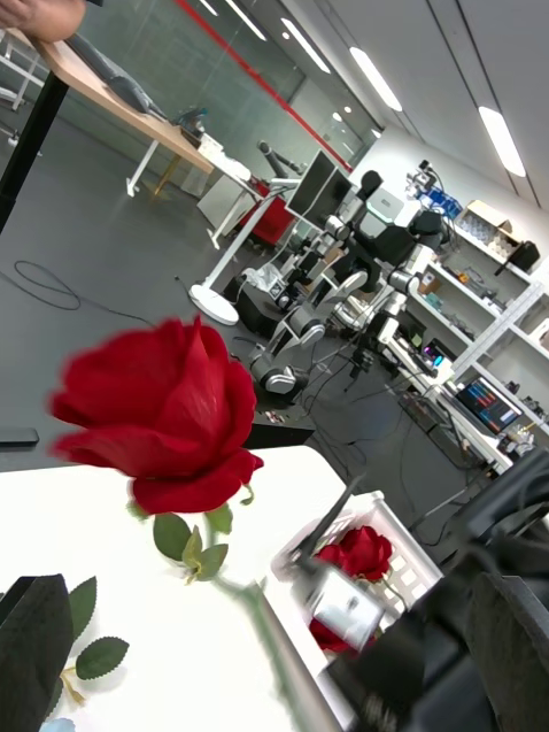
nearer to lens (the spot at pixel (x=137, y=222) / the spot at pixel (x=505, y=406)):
The spot at pixel (x=505, y=406)
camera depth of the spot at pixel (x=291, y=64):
19.8ft
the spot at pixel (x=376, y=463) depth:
10.7ft
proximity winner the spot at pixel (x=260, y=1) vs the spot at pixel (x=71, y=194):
The spot at pixel (x=71, y=194)
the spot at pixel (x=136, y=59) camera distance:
17.1ft
